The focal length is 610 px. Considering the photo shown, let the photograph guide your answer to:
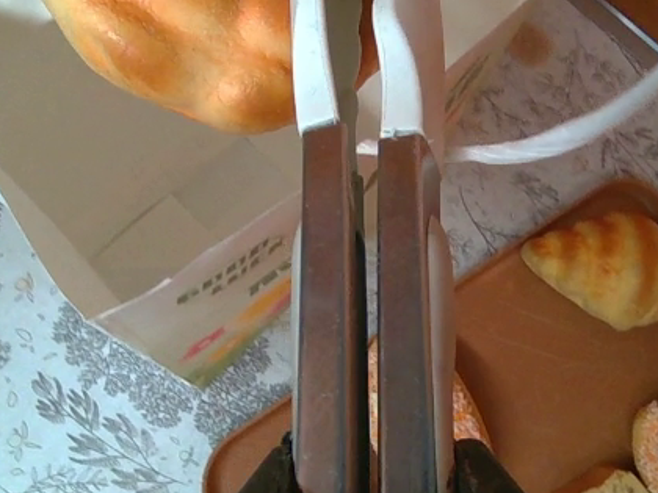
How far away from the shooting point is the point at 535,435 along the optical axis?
0.385m

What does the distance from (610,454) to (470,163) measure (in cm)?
22.1

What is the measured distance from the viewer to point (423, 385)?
0.080 m

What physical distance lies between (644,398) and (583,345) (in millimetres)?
55

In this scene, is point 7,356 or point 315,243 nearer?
point 315,243

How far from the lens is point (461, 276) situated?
414 mm

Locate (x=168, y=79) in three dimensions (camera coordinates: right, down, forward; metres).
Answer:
(-0.033, -0.035, 0.129)

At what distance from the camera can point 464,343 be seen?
39.8 cm

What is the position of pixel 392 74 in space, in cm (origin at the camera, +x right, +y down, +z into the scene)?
(1.1, -2.8, 10.1)

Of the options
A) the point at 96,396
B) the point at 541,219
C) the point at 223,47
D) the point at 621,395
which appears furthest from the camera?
the point at 541,219

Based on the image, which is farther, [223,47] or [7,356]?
[7,356]

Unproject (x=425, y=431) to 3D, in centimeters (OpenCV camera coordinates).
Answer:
(1.2, 2.4, 7.8)

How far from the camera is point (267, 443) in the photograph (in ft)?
1.207

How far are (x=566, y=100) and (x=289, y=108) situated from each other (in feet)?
1.290

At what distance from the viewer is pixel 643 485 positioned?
35.9cm

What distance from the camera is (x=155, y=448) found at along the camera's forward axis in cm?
36.6

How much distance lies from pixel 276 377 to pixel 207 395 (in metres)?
0.043

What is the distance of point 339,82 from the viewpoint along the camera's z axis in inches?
4.10

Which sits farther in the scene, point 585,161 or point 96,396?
point 585,161

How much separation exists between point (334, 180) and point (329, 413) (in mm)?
35

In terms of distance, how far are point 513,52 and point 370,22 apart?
0.397m

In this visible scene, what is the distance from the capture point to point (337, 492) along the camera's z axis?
77mm

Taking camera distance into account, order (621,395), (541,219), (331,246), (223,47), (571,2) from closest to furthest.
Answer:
(331,246), (223,47), (621,395), (541,219), (571,2)
